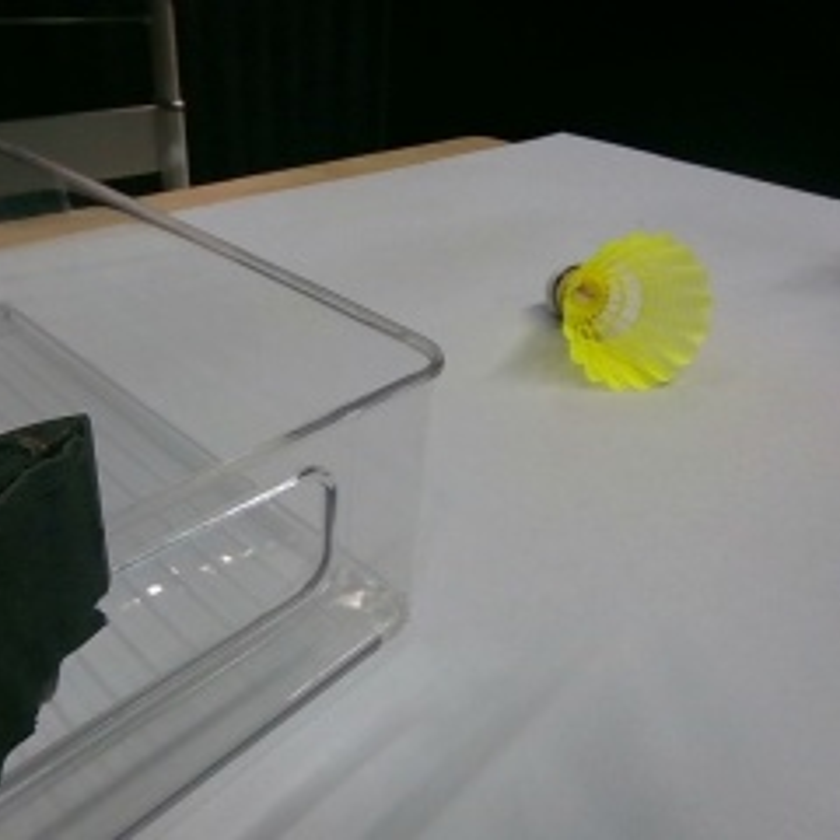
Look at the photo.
(1) What's the depth of the shuttlecock in this frame? Report lengths in inches. Roughly is fine. Spell it out.
Solution: thirteen inches
(2) Does the shuttlecock surpass 4.1 inches in width? Return a boolean.
Solution: false
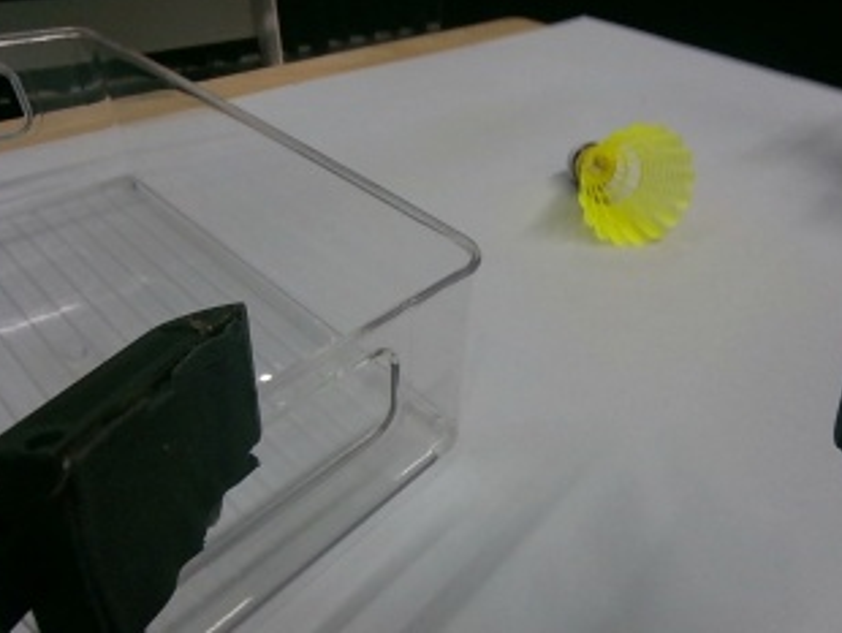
(3) What's the depth of the shuttlecock in this frame? Report lengths in inches. Roughly is fine. Spell it out.
Solution: thirteen inches
